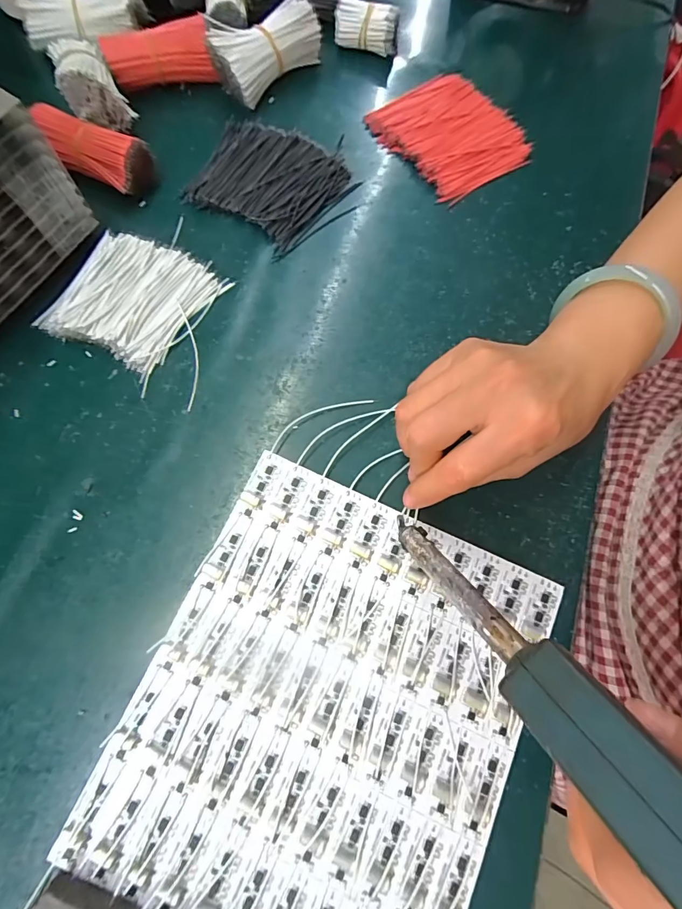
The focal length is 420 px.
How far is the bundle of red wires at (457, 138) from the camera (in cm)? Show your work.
Endpoints: (364, 118), (530, 152)
Actual span ≈ 13.7 cm
Span in the image = √((530 − 364)² + (152 − 118)²) = 169 px
Depth = focal length × actual span / span in the image = 420 × 13.7 / 169 = 34.0 cm
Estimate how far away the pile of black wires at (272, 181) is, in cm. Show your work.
Endpoints: (227, 128), (341, 201)
Actual span ≈ 10.5 cm
Span in the image = √((341 − 227)² + (201 − 128)²) = 135 px
Depth = focal length × actual span / span in the image = 420 × 10.5 / 135 = 32.7 cm
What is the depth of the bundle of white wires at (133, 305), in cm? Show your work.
Endpoints: (228, 281), (142, 397)
Actual span ≈ 10.0 cm
Span in the image = √((228 − 142)² + (397 − 281)²) = 144 px
Depth = focal length × actual span / span in the image = 420 × 10.0 / 144 = 29.2 cm
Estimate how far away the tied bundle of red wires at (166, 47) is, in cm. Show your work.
Endpoints: (110, 71), (208, 48)
Actual span ≈ 8.0 cm
Span in the image = √((208 − 110)² + (71 − 48)²) = 101 px
Depth = focal length × actual span / span in the image = 420 × 8.0 / 101 = 33.3 cm
